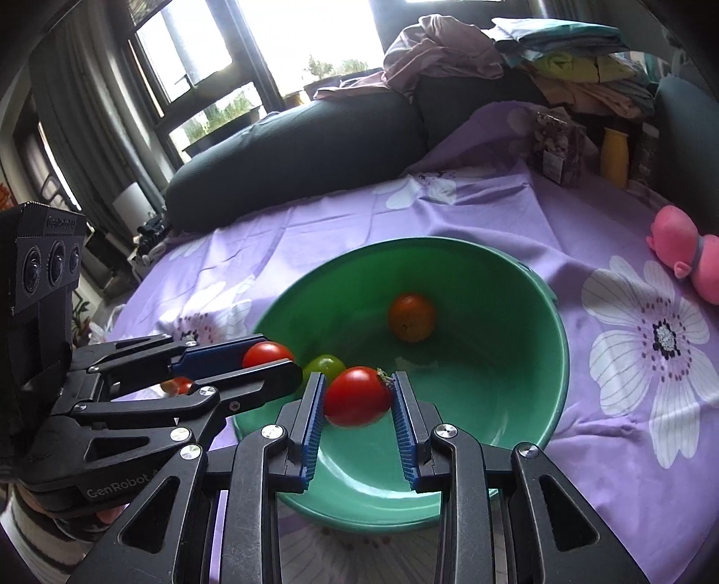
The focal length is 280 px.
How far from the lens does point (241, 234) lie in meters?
0.531

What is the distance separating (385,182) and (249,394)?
0.485 metres

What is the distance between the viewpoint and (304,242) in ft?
1.363

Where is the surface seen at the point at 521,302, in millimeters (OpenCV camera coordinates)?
(105, -4, 157)

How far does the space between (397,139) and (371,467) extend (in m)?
0.554

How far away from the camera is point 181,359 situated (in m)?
0.124

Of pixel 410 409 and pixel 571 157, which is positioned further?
pixel 571 157

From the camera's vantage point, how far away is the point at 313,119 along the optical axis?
0.492 m

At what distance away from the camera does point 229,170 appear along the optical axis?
57.2 centimetres

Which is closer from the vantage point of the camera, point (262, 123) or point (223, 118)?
point (262, 123)

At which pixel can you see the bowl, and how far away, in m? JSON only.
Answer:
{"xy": [540, 342], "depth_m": 0.137}

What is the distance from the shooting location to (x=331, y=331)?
9.83 inches

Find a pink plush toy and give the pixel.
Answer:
(687, 252)

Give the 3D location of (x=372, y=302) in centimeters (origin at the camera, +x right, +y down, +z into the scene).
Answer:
(1.3, -0.6, 24.8)

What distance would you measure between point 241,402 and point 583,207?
0.476m

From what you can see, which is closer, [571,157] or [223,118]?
[571,157]

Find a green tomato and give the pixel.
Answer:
(321, 366)

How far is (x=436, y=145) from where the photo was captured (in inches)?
18.37

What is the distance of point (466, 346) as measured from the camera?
21.0 cm

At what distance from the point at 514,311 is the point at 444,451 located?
130 mm
